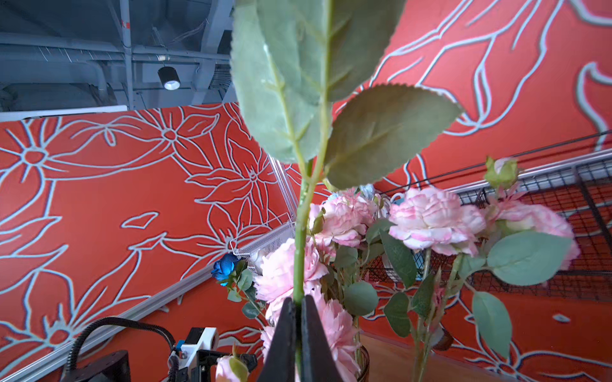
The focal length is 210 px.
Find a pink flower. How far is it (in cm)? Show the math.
Pixel: (436, 223)
Edge pixels: (432, 249), (442, 190)
Apparent size = sqrt((442 - 432)^2 + (249 - 190)^2) = 60 px
Real size: about 4.9 cm
Distance = focal length * real size / apparent size = 210 * 4.9 / 60 = 17.1 cm
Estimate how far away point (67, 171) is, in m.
0.541
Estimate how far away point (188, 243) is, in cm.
65.0
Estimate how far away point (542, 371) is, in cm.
42.8
